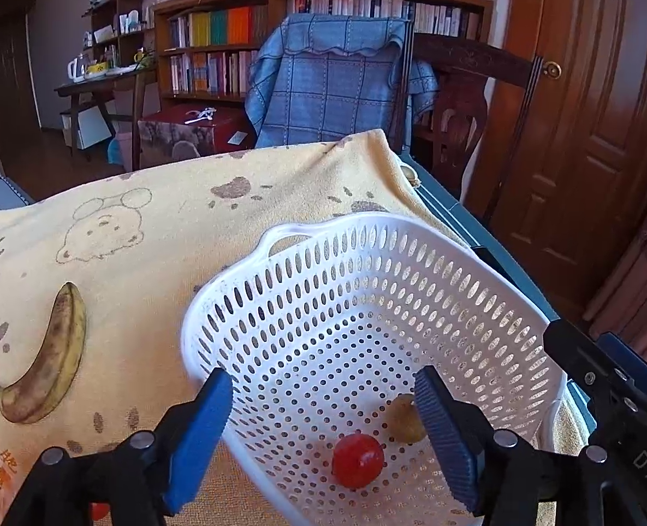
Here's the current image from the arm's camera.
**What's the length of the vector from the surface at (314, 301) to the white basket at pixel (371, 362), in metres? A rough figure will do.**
Approximately 0.06 metres.

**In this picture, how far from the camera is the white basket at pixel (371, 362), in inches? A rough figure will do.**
Somewhere near 8 inches.

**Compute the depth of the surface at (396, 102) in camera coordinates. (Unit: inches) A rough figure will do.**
Around 37 inches.

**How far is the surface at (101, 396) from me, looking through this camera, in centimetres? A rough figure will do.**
It's about 17 centimetres away.

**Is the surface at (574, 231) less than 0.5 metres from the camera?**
No

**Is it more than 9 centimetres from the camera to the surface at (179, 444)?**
No

